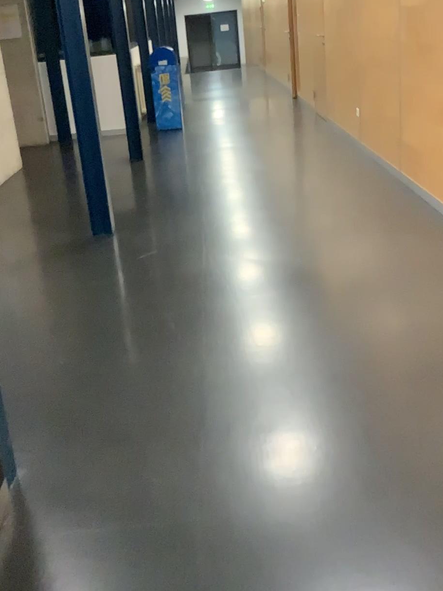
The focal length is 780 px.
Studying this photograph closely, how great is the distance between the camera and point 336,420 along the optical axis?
2802 mm

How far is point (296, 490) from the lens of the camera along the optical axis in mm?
2413

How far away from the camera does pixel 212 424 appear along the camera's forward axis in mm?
2866

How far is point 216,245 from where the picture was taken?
4953 millimetres

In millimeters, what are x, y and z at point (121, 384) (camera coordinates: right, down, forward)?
(-419, 372, 3240)

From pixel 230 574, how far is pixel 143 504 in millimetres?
446

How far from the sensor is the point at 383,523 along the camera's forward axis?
222cm

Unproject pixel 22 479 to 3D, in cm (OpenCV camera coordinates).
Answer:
(-67, 62, 260)

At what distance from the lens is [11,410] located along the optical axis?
3073mm

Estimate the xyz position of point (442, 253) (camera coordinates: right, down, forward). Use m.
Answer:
(1.26, -0.24, 4.49)

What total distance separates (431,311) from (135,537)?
1976 millimetres

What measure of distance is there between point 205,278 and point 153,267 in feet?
1.35

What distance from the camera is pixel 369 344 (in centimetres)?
339

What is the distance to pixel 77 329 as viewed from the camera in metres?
3.85

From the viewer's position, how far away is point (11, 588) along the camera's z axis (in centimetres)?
209
